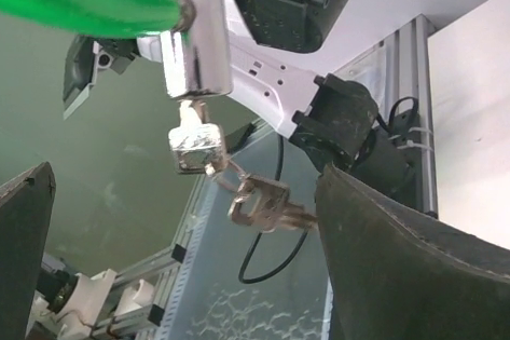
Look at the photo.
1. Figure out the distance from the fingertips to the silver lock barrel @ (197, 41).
4.2 cm
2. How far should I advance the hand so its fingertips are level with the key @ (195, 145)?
0.7 cm
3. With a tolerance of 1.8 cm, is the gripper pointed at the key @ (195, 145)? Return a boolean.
true
